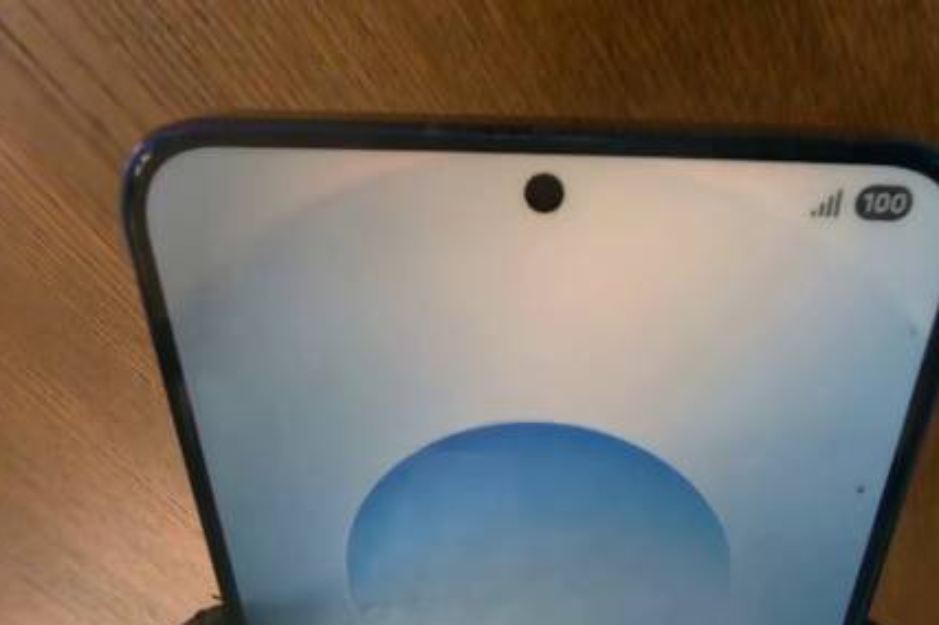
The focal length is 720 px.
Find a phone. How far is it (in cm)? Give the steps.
Location: (557, 351)
Edges: (185, 452), (911, 465)
Apparent size = √((911 - 185)² + (465 - 452)²) = 726 px
True size ≈ 7.2 cm
Distance from the camera = focal length × true size / apparent size = 720 × 7.2 / 726 = 7.1 cm
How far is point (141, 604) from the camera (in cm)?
24.0
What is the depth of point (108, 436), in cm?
19.7
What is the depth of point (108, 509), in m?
0.214
